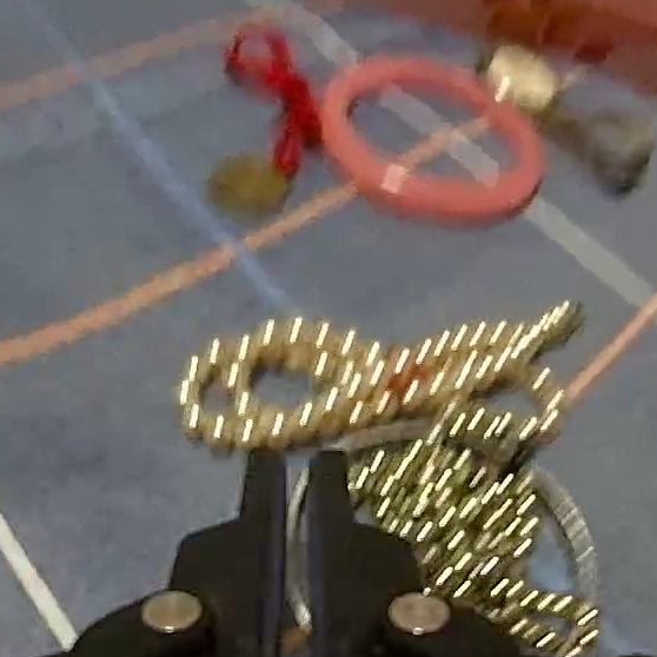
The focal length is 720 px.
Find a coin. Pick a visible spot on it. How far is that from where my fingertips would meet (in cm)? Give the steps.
Where the fingertips would meet: pixel (290, 477), depth ≈ 13.1 cm
Coin: pixel (243, 185), depth ≈ 21.0 cm
Forward = object depth - fingertip depth = 21.0 - 13.1 = 7.9 cm
Right of the fingertips ≈ -1.4 cm
Down from the fingertips ≈ -6.5 cm
Total distance = sqrt(forward^2 + right^2 + down^2) = sqrt(7.9^2 + (-1.4)^2 + (-6.5)^2) = 10.3 cm
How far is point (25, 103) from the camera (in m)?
0.21
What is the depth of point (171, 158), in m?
0.21
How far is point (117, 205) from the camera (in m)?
0.20
